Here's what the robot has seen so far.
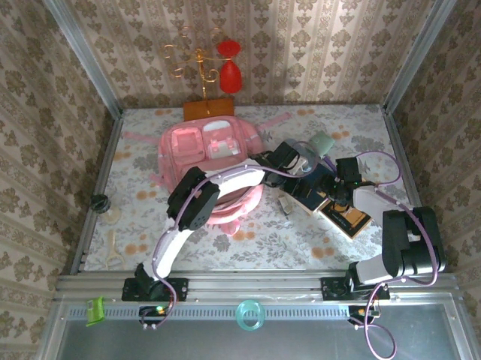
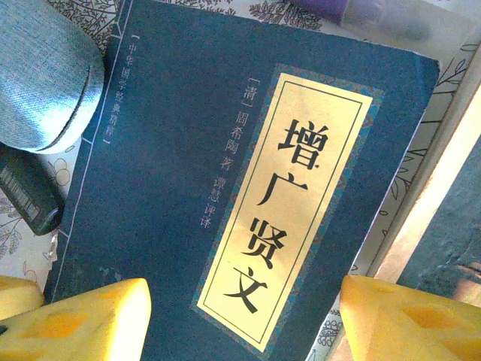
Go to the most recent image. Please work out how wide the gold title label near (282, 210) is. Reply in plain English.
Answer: Roughly 3.0 cm.
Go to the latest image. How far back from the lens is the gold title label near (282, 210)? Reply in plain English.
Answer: Depth: 9.9 cm.
